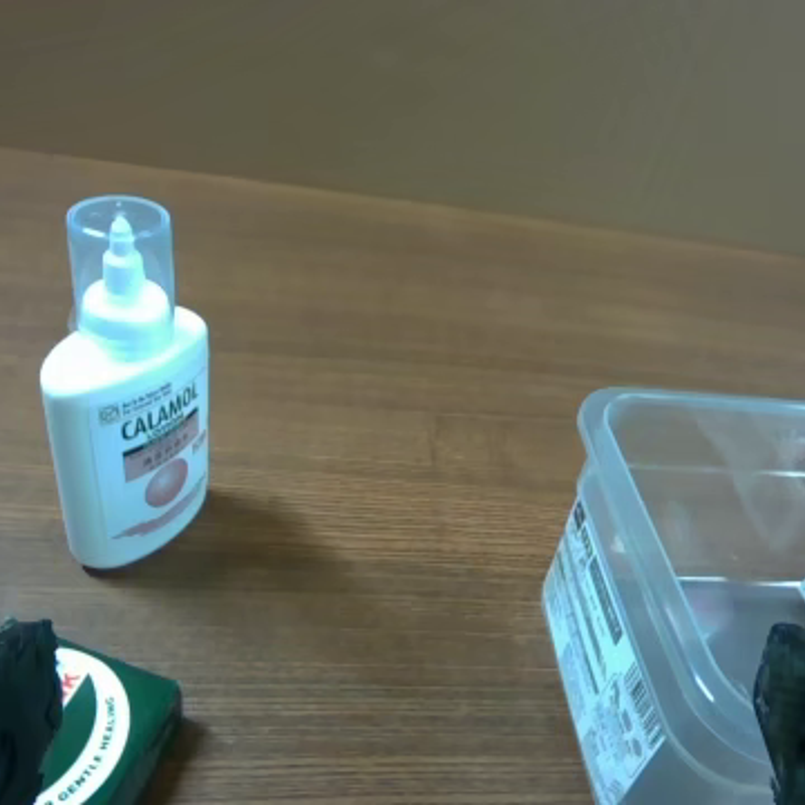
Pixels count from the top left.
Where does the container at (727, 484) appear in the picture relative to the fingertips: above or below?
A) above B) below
A
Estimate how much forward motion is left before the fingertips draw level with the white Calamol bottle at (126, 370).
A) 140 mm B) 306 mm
A
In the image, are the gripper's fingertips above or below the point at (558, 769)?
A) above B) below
A
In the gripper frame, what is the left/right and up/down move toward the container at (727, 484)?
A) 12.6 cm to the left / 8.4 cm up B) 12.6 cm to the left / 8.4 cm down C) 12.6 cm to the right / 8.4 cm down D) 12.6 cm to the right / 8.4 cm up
C
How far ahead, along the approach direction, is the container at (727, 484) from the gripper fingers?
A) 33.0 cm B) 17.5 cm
B
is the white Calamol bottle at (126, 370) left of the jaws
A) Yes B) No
A
